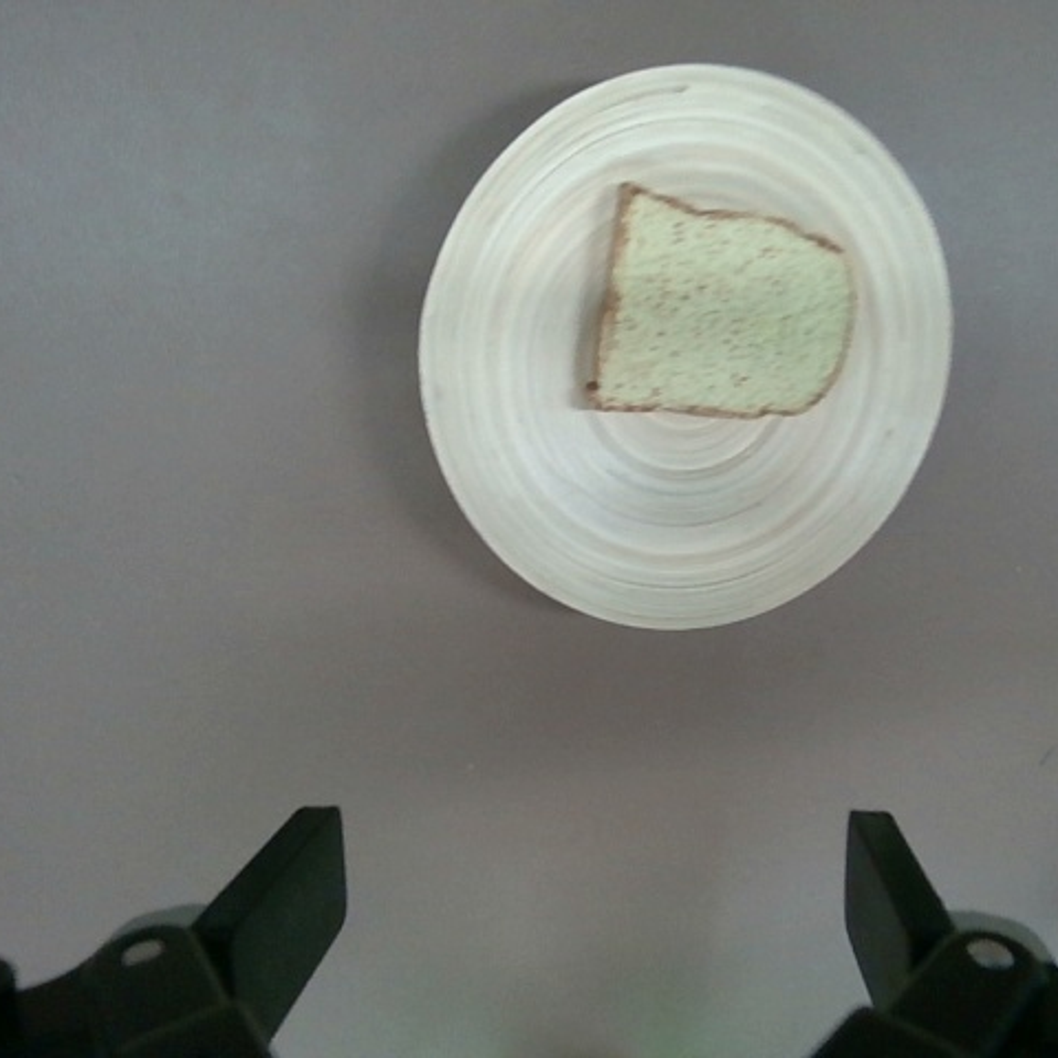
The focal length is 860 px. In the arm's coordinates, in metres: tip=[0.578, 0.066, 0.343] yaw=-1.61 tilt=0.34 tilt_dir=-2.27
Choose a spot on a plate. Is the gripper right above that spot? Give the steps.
Plate: at (664, 532)
Going straight down, the gripper lands at: (467, 496)
Gap right in the picture ≈ 0.115 m
Gap up in the picture ≈ -0.039 m
Picture right, in the arm's axes = (cos(yaw), sin(yaw)) = (cos(-1.61), sin(-1.61)) = (-0.039, -0.999)
Picture up, in the arm's axes = (-sin(yaw), cos(yaw)) = (0.999, -0.039)
Move = gap right × picture right + gap up × picture up = 0.115 × (-0.039, -0.999) + (-0.039) × (0.999, -0.039) = (-0.043, -0.113) m
New position = tip + move = (0.578, 0.066) + (-0.043, -0.113) = (0.535, -0.047) m
Distance to move = √((-0.043)² + (-0.113)²) = 0.121 m
Lined up (within 0.02 m)? 0.121 ≥ 0.02, so no
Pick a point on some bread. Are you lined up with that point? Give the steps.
Bread: at (726, 309)
Going straight down, the gripper lands at: (467, 496)
Gap right in the picture ≈ 0.148 m
Gap up in the picture ≈ 0.090 m
Picture right, in the arm's axes = (cos(yaw), sin(yaw)) = (cos(-1.61), sin(-1.61)) = (-0.039, -0.999)
Picture up, in the arm's axes = (-sin(yaw), cos(yaw)) = (0.999, -0.039)
Move = gap right × picture right + gap up × picture up = 0.148 × (-0.039, -0.999) + 0.090 × (0.999, -0.039) = (0.084, -0.151) m
New position = tip + move = (0.578, 0.066) + (0.084, -0.151) = (0.662, -0.085) m
Distance to move = √(0.084² + (-0.151)²) = 0.173 m
Lined up (within 0.02 m)? 0.173 ≥ 0.02, so no
